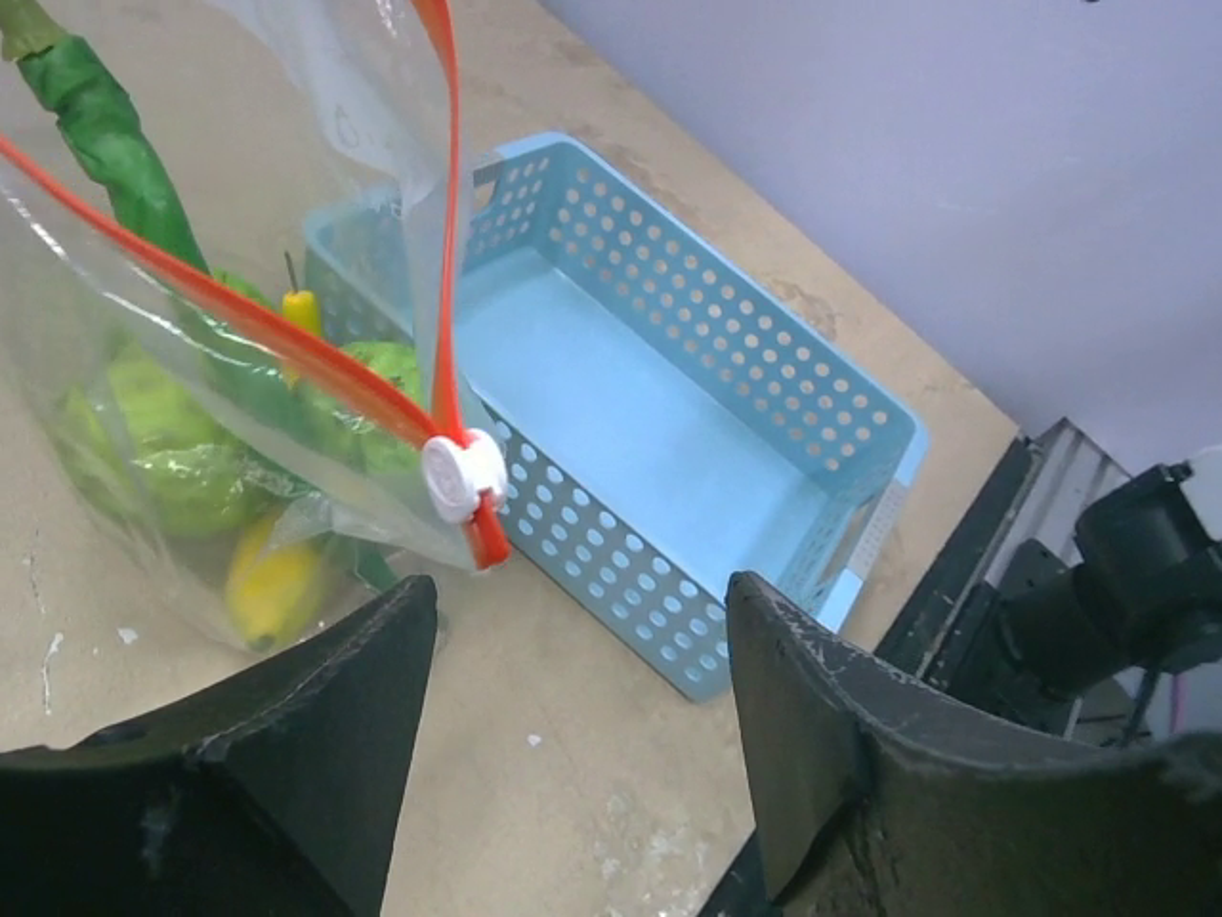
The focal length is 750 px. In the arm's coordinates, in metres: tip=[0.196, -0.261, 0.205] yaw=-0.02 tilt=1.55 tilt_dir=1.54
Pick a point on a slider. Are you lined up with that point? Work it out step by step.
Slider: at (459, 474)
Where the gripper would land if lowered vertically: (407, 835)
Error right in the image: about -0.029 m (measured in the arm's xy plane; from this camera angle, the point appears right of the landing spot)
Error up in the image: about 0.009 m
Image right, in the arm's axes = (cos(yaw), sin(yaw)) = (cos(-0.02), sin(-0.02)) = (1.000, -0.020)
Image up, in the arm's axes = (-sin(yaw), cos(yaw)) = (0.020, 1.000)
Move = error right * image right + error up * image up = -0.029 * (1.000, -0.020) + 0.009 * (0.020, 1.000) = (-0.029, 0.010) m
Goal = tip + move = (0.196, -0.261) + (-0.029, 0.010) = (0.167, -0.251) m
Length of the move = sqrt((-0.029)^2 + 0.010^2) = 0.031 m
Lined up (within 0.02 m)? 0.031 >= 0.02, so no
